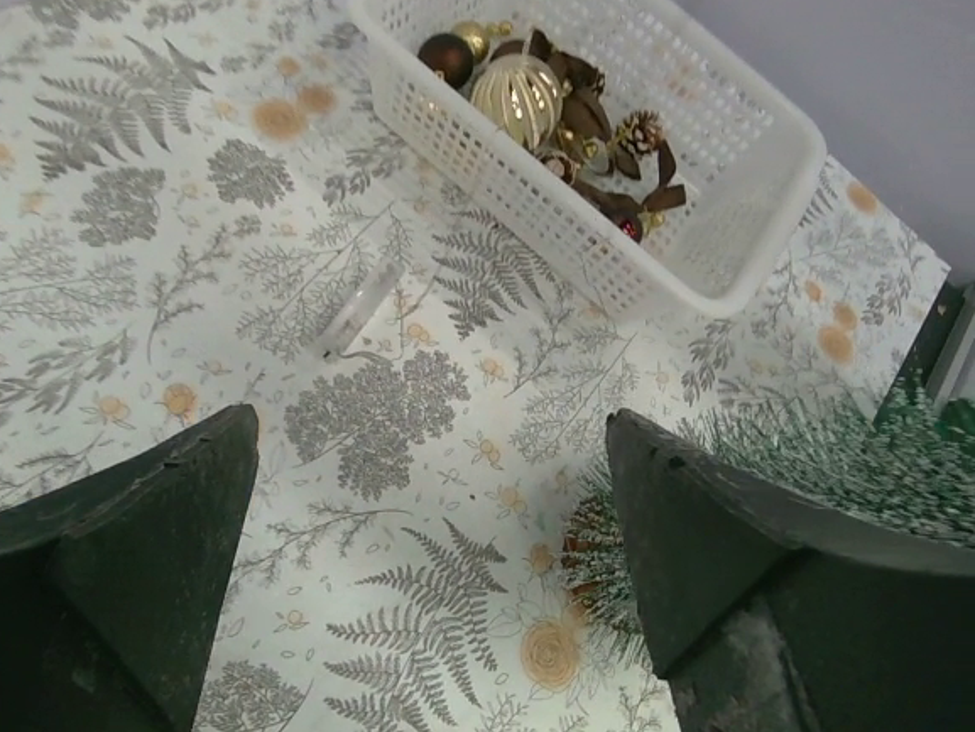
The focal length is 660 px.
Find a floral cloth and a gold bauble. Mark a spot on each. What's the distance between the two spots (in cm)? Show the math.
Floral cloth: at (151, 181), depth ≈ 45.5 cm
Gold bauble: at (519, 92), depth ≈ 50.1 cm
Offset in the image plane ≈ 27.3 cm
Depth offset = 50.1 − 45.5 = 4.6 cm
Distance = √(offset in the image plane² + depth offset²) = √(27.3² + 4.6²) = 27.7 cm
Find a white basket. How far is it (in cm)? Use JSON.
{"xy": [747, 147], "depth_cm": 58.5}
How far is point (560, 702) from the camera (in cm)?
39.7
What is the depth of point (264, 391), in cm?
42.0
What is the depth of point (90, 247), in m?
0.423
